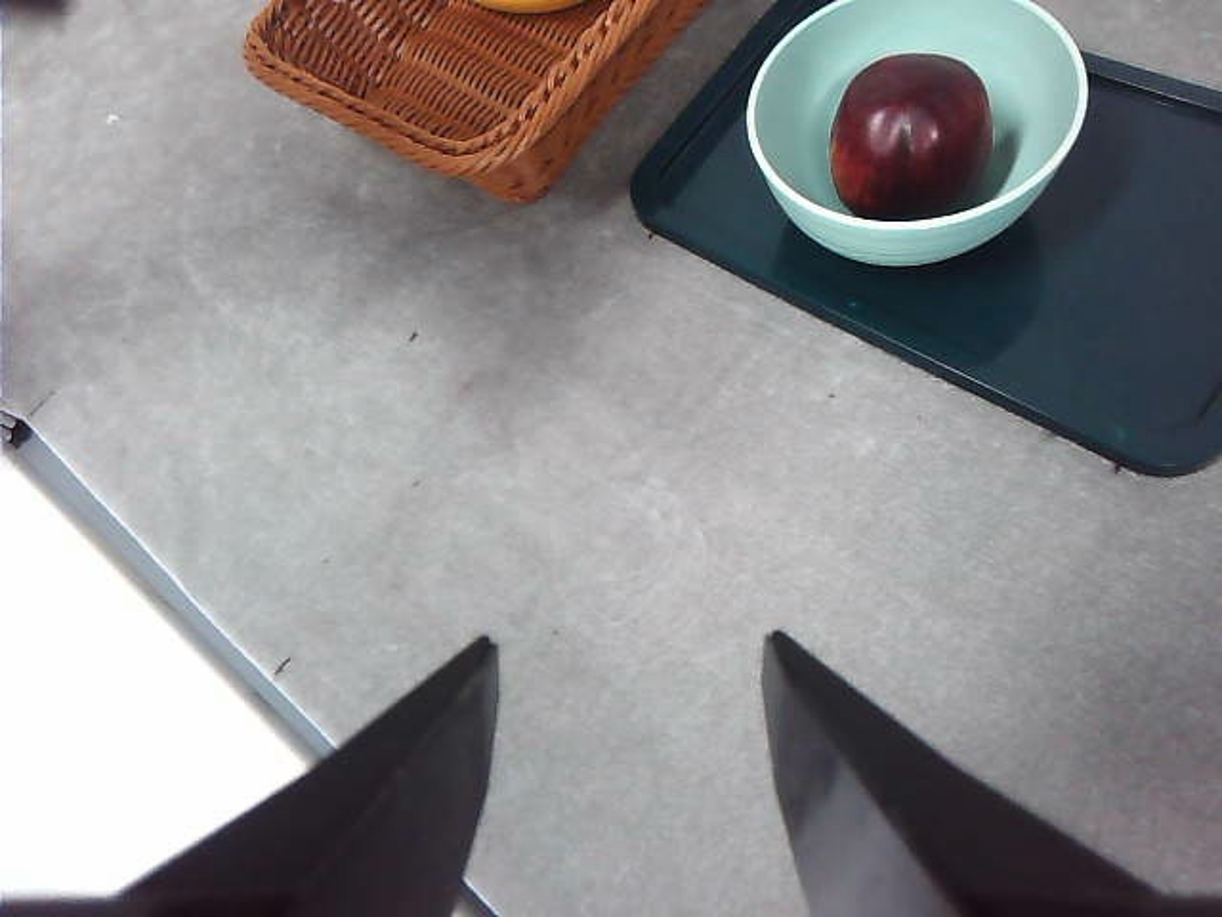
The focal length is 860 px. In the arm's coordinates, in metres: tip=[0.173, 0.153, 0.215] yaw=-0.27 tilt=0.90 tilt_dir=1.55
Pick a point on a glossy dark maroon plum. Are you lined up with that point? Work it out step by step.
Glossy dark maroon plum: at (909, 136)
Where the gripper would land if lowered straight down: (793, 812)
Error right in the image: about 0.068 m
Error up in the image: about 0.224 m
Image right, in the arm's axes = (cos(yaw), sin(yaw)) = (cos(-0.27), sin(-0.27)) = (0.964, -0.267)
Image up, in the arm's axes = (-sin(yaw), cos(yaw)) = (0.267, 0.964)
Move = error right * image right + error up * image up = 0.068 * (0.964, -0.267) + 0.224 * (0.267, 0.964) = (0.125, 0.198) m
Goal = tip + move = (0.173, 0.153) + (0.125, 0.198) = (0.298, 0.351) m
Distance to move = sqrt(0.125^2 + 0.198^2) = 0.234 m
Lined up (within 0.02 m)? 0.234 >= 0.02, so no
